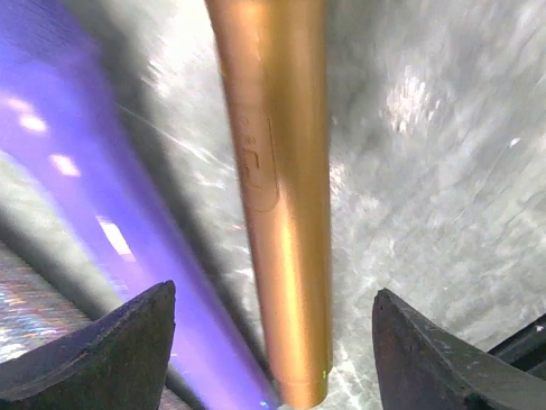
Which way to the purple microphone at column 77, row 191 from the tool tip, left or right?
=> left
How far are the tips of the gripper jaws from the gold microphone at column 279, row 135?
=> 5.0 cm
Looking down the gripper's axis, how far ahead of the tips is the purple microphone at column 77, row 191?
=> 3.7 cm
